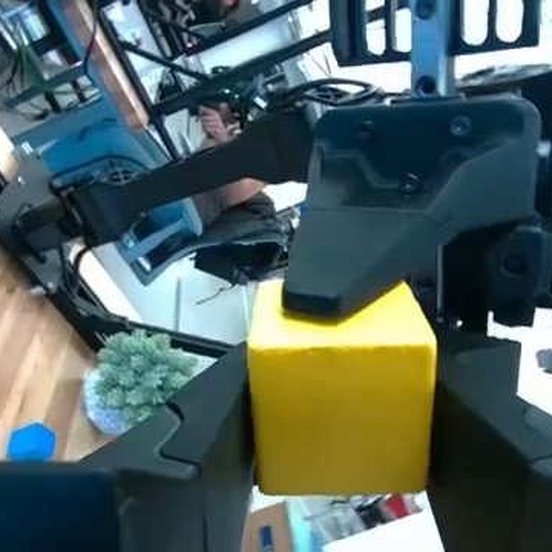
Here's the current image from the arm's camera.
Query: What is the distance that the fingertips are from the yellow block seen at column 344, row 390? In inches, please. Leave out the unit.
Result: 1.0
